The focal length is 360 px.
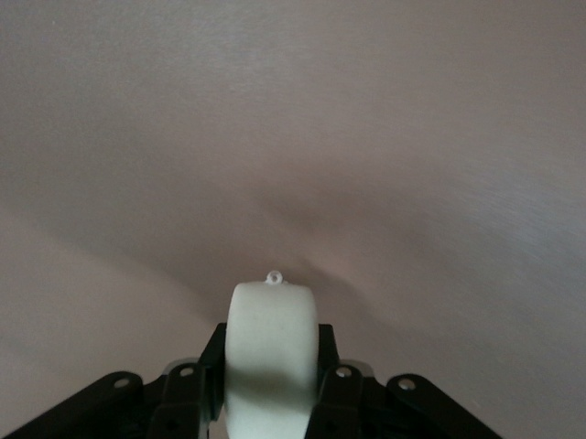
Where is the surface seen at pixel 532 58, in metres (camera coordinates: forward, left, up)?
(0.143, -0.096, 0.067)

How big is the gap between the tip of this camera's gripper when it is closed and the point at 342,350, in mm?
46

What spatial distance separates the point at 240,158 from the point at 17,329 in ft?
0.585

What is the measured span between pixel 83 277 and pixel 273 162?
0.420ft

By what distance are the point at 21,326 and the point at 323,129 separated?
21.5 cm

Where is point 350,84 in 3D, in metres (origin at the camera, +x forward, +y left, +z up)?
(0.154, -0.024, 0.061)

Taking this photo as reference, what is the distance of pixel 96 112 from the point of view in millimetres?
171

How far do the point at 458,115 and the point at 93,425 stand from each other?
0.559 feet

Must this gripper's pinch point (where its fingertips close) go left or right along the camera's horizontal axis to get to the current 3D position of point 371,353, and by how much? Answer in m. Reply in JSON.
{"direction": "right", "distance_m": 0.051}

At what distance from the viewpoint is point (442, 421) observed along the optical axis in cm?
9.3

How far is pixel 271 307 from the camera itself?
0.133 metres

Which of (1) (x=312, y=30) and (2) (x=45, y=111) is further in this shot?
(2) (x=45, y=111)

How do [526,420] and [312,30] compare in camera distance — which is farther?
[526,420]

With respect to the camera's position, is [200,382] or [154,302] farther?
[154,302]

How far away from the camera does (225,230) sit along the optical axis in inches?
7.09

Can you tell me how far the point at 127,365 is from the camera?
212mm

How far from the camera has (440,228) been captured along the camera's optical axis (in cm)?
16.7

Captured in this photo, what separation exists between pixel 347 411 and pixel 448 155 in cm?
11.7

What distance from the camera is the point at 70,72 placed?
0.549ft

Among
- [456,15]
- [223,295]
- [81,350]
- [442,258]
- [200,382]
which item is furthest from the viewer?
[81,350]

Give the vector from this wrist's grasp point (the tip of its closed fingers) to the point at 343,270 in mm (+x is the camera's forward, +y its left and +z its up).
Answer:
(14, -34, 39)

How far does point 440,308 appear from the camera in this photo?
0.584 feet

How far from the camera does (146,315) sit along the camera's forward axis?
0.200 m

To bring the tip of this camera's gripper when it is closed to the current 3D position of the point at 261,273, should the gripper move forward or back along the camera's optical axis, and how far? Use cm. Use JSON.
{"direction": "forward", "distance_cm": 2.0}

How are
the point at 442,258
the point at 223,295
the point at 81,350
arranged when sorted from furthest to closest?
the point at 81,350 > the point at 223,295 > the point at 442,258

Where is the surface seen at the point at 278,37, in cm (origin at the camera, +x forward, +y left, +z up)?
(15.2, 0.7, 8.1)

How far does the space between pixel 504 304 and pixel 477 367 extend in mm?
38
